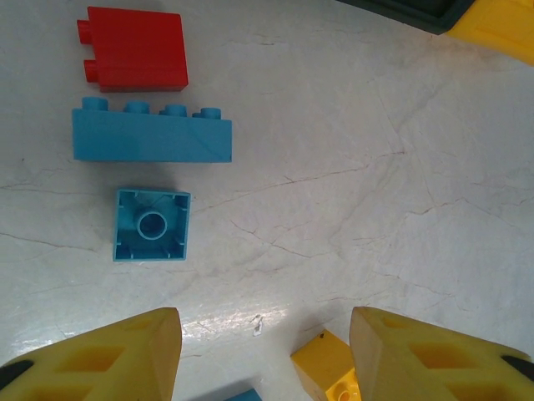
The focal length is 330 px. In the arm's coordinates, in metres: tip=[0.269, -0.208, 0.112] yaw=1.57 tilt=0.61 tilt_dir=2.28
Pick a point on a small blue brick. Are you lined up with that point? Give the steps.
Small blue brick: at (132, 134)
Where the gripper would land if lowered vertically: (180, 257)
Offset right in the image: about -0.027 m
Offset up in the image: about 0.060 m
Image right, in the arm's axes = (cos(yaw), sin(yaw)) = (cos(1.57), sin(1.57)) = (0.001, 1.000)
Image up, in the arm's axes = (-sin(yaw), cos(yaw)) = (-1.000, 0.001)
Move = offset right * image right + offset up * image up = -0.027 * (0.001, 1.000) + 0.060 * (-1.000, 0.001) = (-0.060, -0.027) m
Target = tip + move = (0.269, -0.208) + (-0.060, -0.027) = (0.209, -0.235) m
Distance to move = sqrt((-0.060)^2 + (-0.027)^2) = 0.066 m
Lined up (within 0.02 m)? 0.066 >= 0.02, so no
